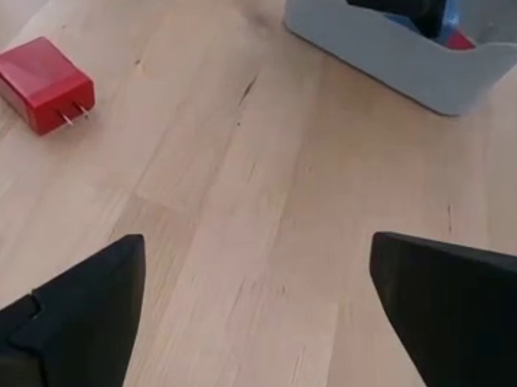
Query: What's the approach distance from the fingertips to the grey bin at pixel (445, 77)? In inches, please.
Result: Around 10.6in forward.
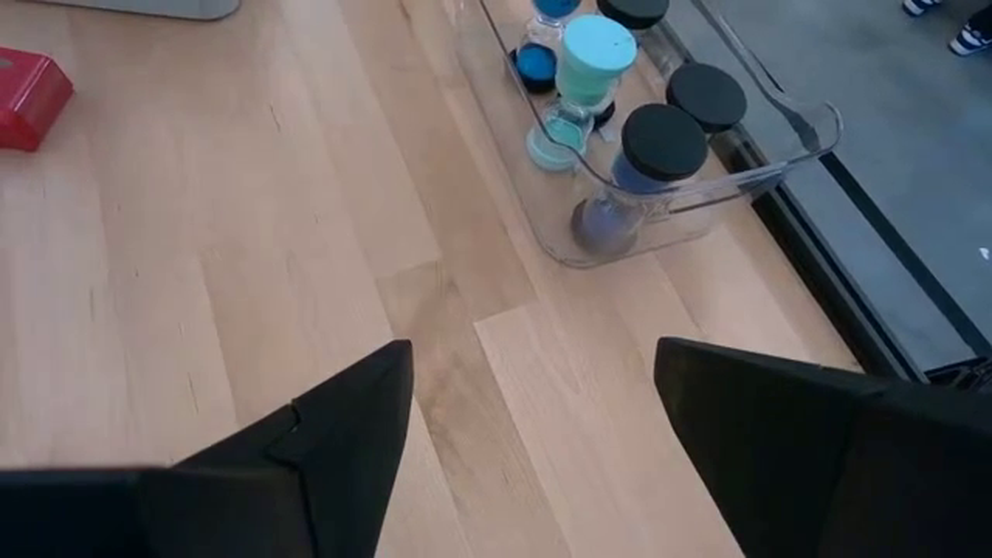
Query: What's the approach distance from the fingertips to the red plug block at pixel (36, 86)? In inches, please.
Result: Around 9.1in forward.
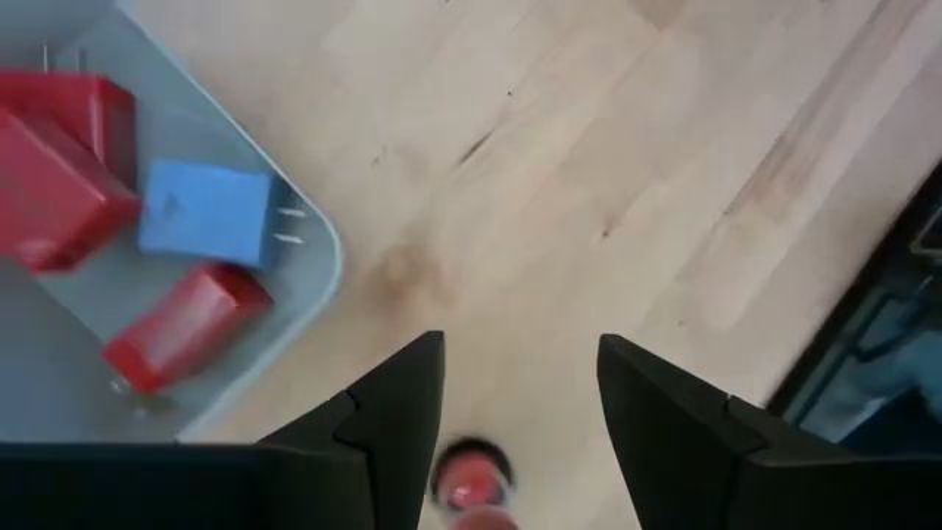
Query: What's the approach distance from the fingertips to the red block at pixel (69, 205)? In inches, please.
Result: Around 4.0in forward.
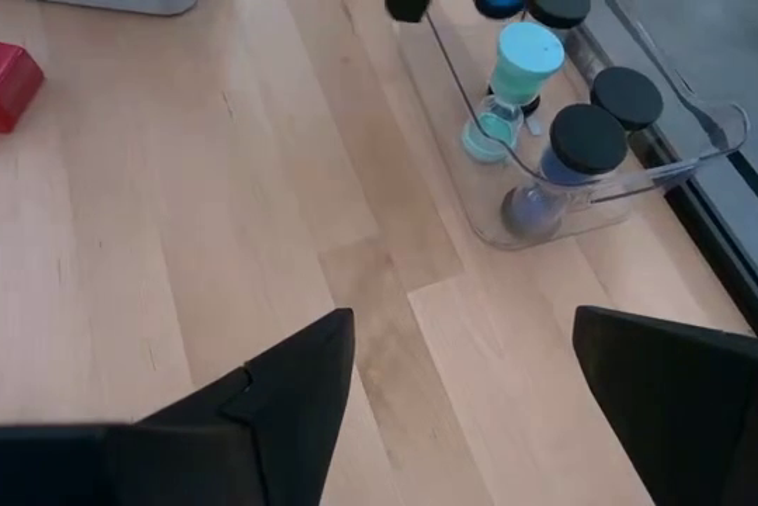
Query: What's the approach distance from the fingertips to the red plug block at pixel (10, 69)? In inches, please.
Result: Around 9.0in forward.
